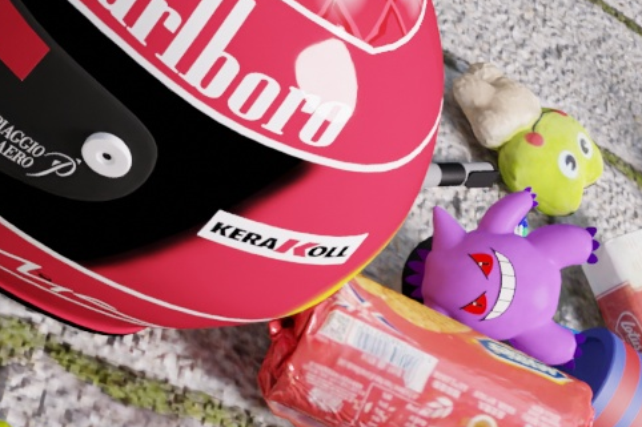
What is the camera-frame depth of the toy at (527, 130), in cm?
81.1
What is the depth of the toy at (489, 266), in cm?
64.4
